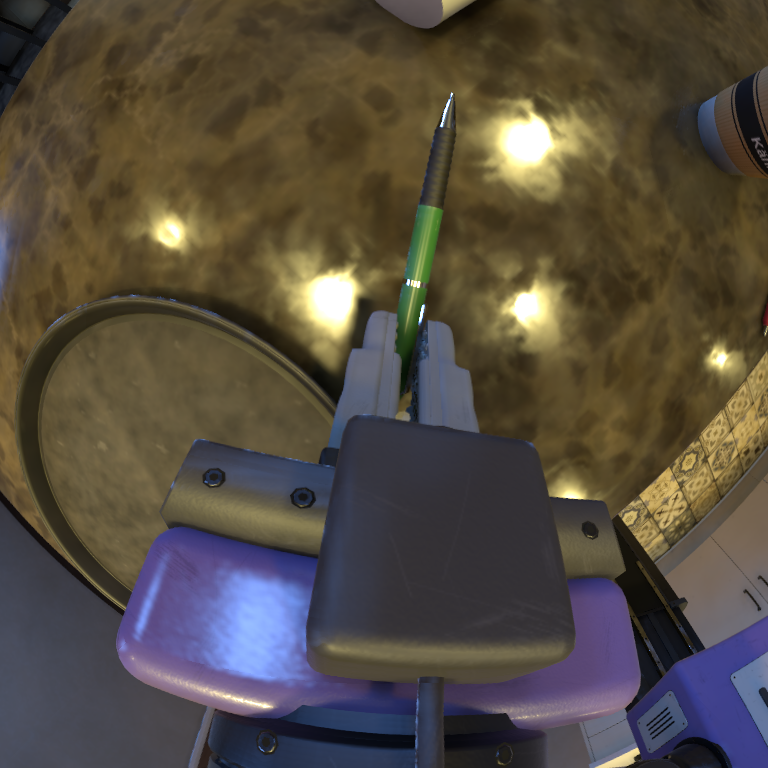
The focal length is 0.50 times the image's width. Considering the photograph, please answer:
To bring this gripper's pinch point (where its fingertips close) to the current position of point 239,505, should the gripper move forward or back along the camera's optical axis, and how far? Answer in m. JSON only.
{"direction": "back", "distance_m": 0.094}

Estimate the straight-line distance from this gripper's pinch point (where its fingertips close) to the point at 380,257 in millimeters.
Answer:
72

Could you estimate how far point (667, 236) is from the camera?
0.632ft

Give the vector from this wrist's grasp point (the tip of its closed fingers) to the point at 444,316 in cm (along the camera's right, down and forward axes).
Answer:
(2.6, -2.3, 5.8)

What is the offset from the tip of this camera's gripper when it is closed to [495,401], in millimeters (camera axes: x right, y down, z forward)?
(61, 27, 74)

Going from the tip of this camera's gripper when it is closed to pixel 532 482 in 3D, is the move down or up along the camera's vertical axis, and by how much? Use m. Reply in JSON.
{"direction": "down", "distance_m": 0.030}

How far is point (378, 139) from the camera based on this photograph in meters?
0.18

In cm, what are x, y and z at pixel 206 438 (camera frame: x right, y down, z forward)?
(-12.0, 3.7, 23.8)

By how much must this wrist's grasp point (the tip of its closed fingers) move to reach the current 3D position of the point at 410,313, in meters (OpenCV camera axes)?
(0.002, -0.011, -0.010)

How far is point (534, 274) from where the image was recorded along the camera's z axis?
206mm

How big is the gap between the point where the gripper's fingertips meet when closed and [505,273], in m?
0.09

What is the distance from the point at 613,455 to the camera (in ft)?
0.81

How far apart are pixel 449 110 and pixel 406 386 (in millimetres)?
115

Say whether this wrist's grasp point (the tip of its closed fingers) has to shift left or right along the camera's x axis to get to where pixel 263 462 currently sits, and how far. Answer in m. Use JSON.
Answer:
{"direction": "left", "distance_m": 0.033}

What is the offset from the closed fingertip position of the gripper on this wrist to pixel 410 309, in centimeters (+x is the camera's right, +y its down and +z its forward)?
(0.2, -1.3, -1.0)

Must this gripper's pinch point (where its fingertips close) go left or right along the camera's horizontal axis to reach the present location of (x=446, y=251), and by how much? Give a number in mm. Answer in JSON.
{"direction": "right", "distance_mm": 26}

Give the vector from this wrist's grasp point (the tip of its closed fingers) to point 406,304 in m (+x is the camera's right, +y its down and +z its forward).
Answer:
(0.000, -0.015, -0.010)

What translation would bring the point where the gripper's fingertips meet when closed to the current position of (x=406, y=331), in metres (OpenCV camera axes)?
(0.000, -0.005, -0.007)
